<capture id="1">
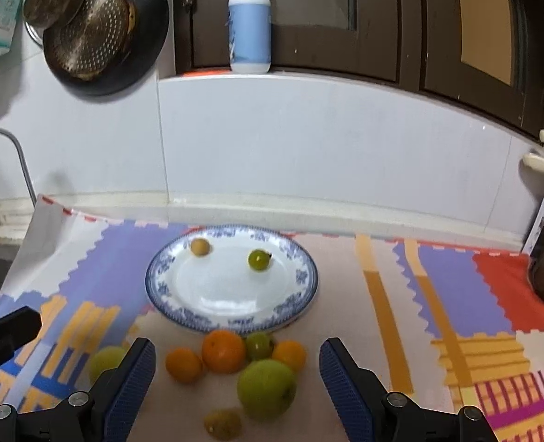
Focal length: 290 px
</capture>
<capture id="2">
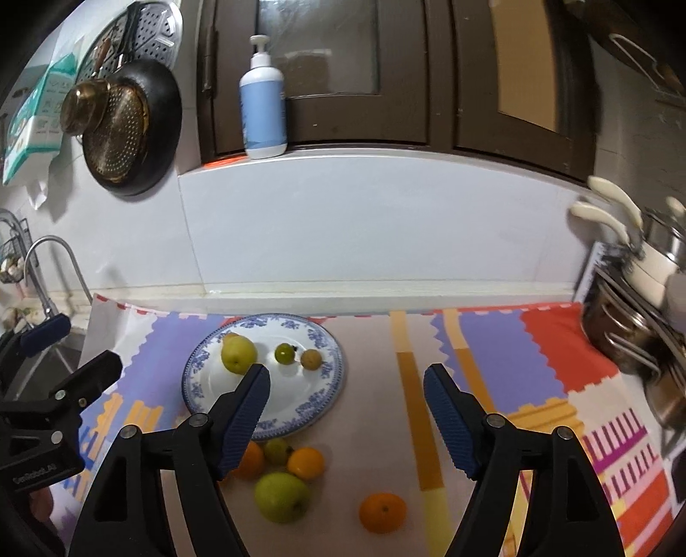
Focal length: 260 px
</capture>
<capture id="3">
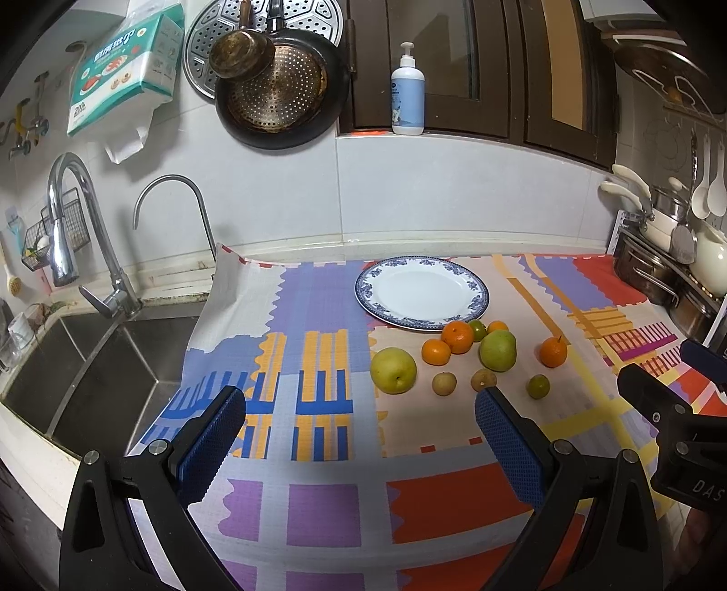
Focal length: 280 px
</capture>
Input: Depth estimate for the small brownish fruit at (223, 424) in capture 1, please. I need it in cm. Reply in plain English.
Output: It's about 17.2 cm away.
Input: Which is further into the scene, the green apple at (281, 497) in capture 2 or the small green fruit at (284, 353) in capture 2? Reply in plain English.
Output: The small green fruit is farther.
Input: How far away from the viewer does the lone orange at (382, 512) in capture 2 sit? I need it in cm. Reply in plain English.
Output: 15.6 cm from the camera.
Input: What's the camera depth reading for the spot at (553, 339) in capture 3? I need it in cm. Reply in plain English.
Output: About 29.9 cm.
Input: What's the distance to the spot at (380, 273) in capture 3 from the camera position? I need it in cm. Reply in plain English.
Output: The depth is 49.3 cm.
